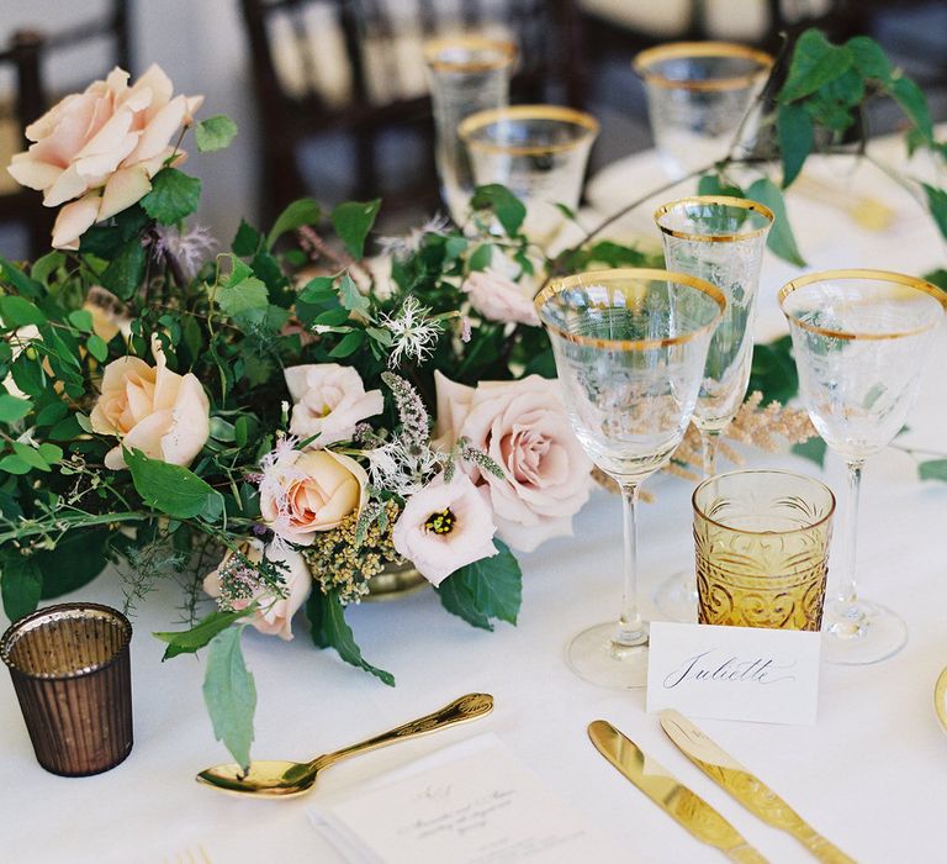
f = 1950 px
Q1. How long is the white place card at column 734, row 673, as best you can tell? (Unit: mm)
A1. Around 89 millimetres.

